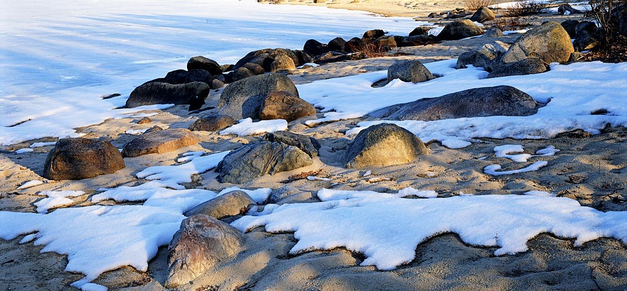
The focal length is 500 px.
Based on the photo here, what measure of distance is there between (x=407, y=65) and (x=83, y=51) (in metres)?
12.4

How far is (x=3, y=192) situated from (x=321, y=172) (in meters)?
2.96

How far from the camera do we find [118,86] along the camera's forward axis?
36.0ft

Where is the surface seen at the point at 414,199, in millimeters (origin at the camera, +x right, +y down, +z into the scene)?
(651, 352, 3230)

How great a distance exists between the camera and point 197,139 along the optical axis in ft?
19.4

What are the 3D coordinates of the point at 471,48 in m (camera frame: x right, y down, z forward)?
(3.97, -2.44, 12.52)

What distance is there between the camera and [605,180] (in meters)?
3.24

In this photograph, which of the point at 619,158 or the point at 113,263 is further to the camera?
the point at 619,158

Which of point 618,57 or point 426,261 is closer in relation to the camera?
point 426,261

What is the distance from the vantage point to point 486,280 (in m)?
2.19

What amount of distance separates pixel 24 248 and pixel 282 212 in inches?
66.8

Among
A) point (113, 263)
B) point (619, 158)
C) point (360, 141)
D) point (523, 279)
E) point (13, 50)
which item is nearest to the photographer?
point (523, 279)

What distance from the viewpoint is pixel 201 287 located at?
251cm

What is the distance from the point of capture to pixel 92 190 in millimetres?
4465

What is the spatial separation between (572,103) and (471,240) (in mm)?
3519

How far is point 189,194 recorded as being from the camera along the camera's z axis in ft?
13.2

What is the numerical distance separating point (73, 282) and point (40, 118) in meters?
6.50

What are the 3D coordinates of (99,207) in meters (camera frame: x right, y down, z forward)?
(-1.63, 0.47, 3.80)

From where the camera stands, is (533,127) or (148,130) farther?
(148,130)

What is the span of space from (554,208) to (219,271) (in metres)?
1.90

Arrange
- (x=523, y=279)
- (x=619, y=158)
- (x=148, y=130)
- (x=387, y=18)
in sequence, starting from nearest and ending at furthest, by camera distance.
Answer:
(x=523, y=279)
(x=619, y=158)
(x=148, y=130)
(x=387, y=18)

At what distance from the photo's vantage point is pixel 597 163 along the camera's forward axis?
3.61m

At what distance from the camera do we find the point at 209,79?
10672mm
